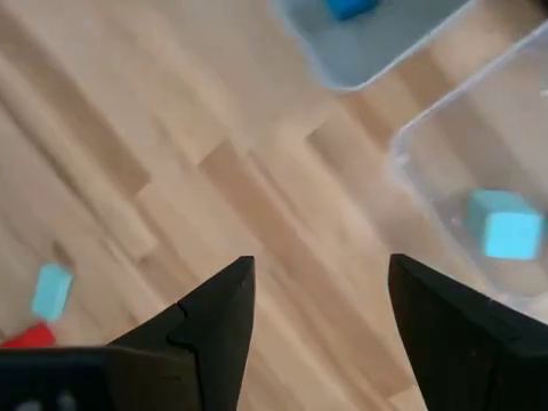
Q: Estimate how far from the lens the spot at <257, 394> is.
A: Roughly 39.4 centimetres.
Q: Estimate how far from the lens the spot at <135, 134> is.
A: Roughly 35.3 centimetres.
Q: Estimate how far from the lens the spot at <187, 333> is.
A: Roughly 6.4 centimetres.
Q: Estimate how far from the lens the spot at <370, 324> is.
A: Roughly 34.1 centimetres.
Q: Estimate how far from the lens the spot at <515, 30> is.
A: Roughly 25.2 centimetres.
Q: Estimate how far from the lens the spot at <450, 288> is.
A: Roughly 7.9 centimetres.
